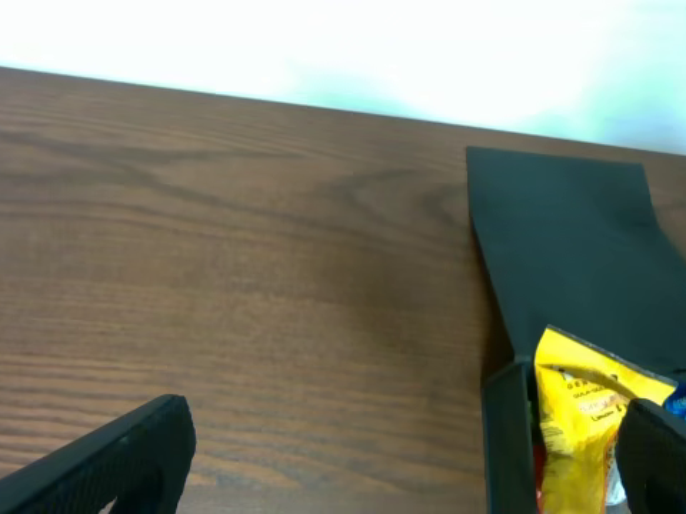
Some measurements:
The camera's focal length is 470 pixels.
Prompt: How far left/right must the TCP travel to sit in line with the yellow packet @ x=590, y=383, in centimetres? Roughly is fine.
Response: right by 12

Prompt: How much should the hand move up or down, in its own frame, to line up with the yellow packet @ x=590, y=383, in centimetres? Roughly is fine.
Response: down by 13

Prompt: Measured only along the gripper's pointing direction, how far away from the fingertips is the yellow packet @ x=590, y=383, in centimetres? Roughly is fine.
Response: 16

